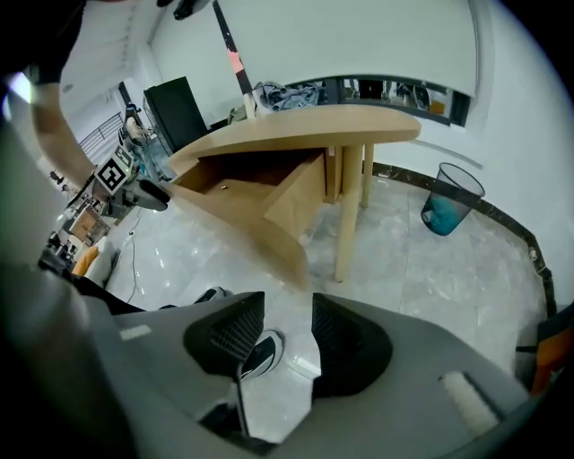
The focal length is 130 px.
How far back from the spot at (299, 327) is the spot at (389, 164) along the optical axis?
Approximately 30 centimeters.
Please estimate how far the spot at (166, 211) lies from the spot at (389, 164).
201 centimeters
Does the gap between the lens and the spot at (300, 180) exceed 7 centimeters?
yes
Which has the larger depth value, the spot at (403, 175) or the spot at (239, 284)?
That's the spot at (403, 175).
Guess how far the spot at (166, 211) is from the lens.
The spot at (166, 211) sits about 116 centimeters away.
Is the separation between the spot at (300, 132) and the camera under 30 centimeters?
yes
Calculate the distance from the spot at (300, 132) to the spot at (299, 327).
Roughly 50 centimeters in a straight line.
